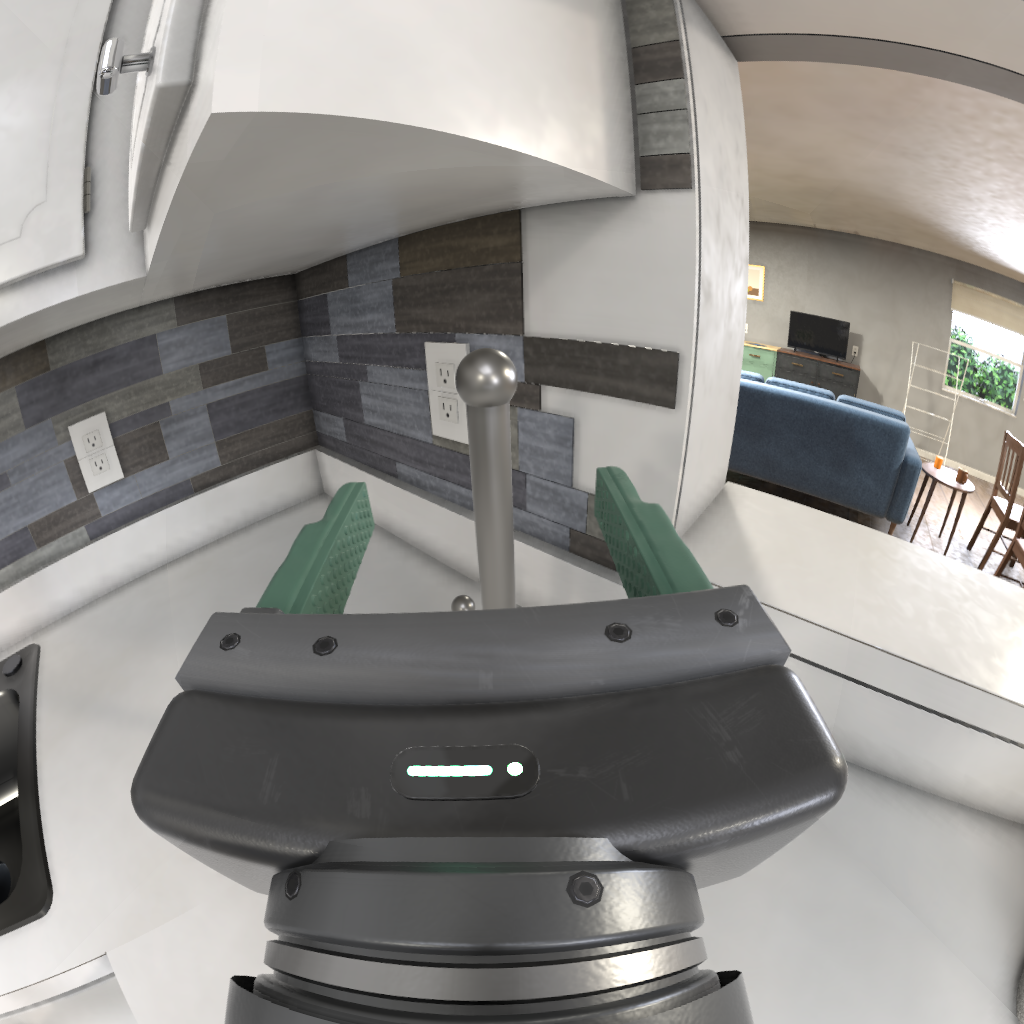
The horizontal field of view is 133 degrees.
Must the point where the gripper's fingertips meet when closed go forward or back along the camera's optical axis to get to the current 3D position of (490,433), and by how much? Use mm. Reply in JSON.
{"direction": "forward", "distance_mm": 51}

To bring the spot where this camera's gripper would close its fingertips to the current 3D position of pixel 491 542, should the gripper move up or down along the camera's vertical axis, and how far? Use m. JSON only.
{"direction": "down", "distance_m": 0.022}

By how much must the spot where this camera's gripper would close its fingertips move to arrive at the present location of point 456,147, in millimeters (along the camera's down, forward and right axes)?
(-184, 10, -18)

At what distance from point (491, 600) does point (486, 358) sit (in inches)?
5.63

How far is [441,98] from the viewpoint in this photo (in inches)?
5.51

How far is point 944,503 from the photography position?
2.585 metres

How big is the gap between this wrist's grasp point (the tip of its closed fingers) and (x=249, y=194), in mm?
238

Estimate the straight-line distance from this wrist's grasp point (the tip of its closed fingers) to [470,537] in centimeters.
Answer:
40.6

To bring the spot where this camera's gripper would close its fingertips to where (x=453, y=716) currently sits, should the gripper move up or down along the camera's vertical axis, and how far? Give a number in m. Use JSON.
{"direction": "down", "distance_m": 0.034}

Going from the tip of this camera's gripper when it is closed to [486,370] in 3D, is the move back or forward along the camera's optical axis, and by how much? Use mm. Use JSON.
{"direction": "forward", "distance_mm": 33}

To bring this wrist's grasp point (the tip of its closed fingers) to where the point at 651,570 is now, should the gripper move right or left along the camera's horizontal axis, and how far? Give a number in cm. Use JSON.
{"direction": "right", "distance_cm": 4.6}

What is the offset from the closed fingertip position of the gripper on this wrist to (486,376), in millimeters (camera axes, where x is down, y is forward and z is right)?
(-57, 33, 0)

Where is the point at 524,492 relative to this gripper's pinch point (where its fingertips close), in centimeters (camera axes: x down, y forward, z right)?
(-1.6, 32.7, 2.5)

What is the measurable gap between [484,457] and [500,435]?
0.014 metres

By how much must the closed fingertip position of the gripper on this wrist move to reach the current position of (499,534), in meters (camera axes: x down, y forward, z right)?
(0.018, 0.079, 0.004)

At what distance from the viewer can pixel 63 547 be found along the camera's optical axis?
475mm

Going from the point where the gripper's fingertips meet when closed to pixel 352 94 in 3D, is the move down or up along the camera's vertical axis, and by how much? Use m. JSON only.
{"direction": "up", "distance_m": 0.163}

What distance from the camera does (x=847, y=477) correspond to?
2.247 meters

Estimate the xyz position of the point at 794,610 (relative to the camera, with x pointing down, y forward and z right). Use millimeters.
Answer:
(81, 304, 232)
